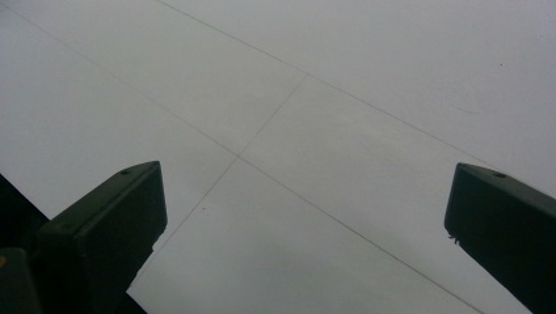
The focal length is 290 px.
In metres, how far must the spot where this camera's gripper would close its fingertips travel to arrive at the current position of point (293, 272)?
0.087

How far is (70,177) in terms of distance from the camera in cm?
20.5

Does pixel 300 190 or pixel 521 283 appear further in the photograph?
pixel 300 190

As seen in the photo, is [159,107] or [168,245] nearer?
[168,245]

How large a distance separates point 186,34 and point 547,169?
0.303 m

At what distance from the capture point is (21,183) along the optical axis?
0.204m

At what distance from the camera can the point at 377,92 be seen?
227 millimetres

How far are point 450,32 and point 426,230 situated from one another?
186 mm

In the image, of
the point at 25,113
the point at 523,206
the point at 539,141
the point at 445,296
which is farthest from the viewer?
the point at 25,113

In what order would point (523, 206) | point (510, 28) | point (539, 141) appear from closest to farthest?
point (523, 206) < point (539, 141) < point (510, 28)

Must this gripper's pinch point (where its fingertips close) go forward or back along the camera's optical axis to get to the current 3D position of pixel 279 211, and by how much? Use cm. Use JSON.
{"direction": "forward", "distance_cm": 7.6}

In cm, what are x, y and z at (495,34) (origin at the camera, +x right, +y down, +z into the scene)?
(19.2, -10.8, 25.0)

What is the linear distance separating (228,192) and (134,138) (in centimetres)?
8.9

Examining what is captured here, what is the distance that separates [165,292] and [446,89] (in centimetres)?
24.8

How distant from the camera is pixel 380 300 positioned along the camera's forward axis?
0.533 feet

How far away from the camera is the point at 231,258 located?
0.176 m

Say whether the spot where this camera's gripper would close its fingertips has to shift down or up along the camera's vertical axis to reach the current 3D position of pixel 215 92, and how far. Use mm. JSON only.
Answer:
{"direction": "up", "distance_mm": 59}

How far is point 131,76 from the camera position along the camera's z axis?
0.803 feet

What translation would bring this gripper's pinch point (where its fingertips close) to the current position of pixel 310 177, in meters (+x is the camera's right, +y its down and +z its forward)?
(0.014, 0.008, 0.085)

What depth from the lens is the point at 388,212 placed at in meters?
0.185

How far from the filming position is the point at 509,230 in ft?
0.234

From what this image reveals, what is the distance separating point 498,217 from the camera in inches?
2.91

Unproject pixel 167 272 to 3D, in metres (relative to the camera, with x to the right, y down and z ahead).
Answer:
(-0.068, 0.071, 0.174)

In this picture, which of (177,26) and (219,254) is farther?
(177,26)

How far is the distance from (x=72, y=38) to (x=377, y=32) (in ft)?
0.933

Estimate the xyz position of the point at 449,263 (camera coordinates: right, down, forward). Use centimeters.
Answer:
(10.3, 6.4, 16.9)

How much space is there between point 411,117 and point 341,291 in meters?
0.136
